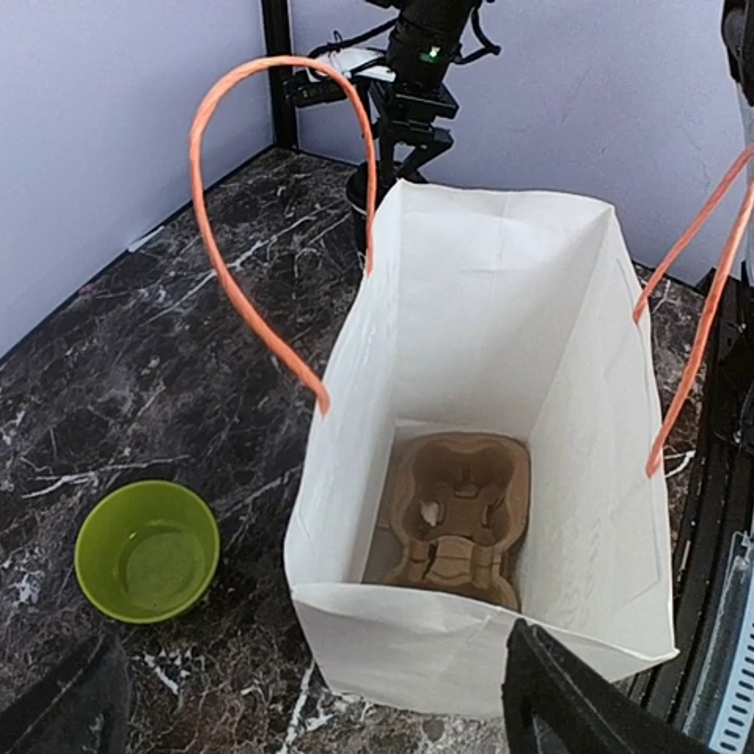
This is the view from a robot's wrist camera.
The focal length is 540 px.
closest to claw, the brown cardboard insert or the bag seen at column 497, row 321: The bag
axial distance tip to the lime bowl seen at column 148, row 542: 26 cm
the lime bowl lateral offset relative to the gripper: Left by 13 cm
